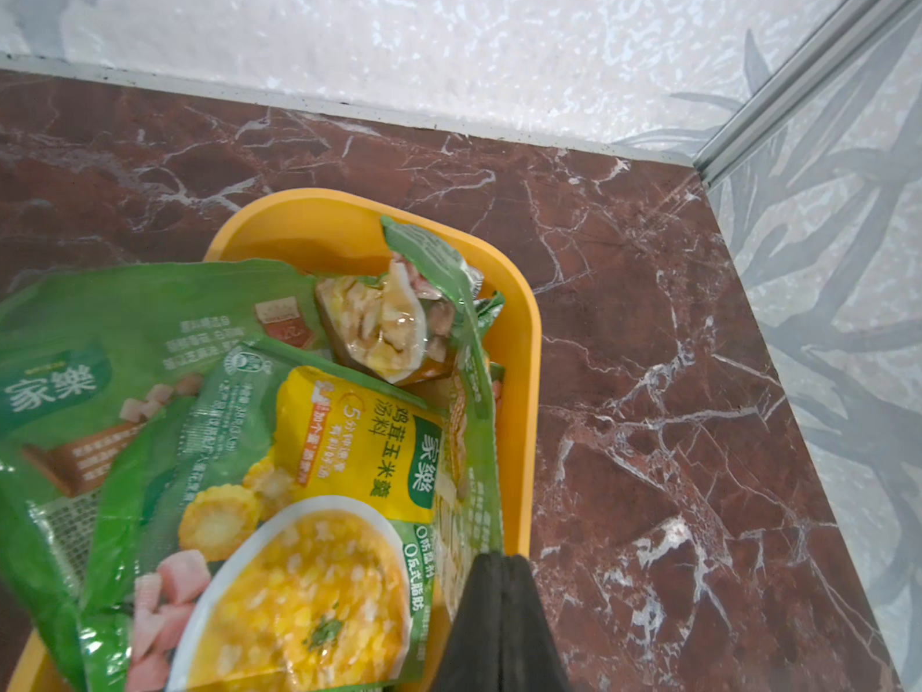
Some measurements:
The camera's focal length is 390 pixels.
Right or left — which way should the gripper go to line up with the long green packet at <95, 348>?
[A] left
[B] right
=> [A] left
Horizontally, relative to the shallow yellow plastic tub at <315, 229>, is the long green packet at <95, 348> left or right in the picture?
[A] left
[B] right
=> [A] left
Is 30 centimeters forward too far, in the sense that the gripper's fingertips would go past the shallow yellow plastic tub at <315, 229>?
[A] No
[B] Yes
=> [B] Yes
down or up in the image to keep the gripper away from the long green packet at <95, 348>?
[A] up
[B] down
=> [B] down
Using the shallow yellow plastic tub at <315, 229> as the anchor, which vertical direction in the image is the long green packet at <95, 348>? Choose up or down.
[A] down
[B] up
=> [A] down
